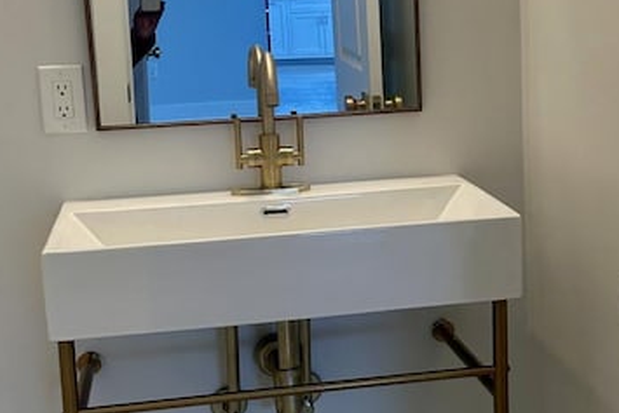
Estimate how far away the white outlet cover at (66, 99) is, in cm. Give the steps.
Edge pixels: (59, 64), (66, 135)
Physical size ≈ 12.5 cm
Size in the image = √((66 - 59)² + (135 - 64)²) = 71 px
Focal length ≈ 1050 px
Depth = focal length · physical size / size in the image = 1050 · 12.5 / 71 = 184.9 cm
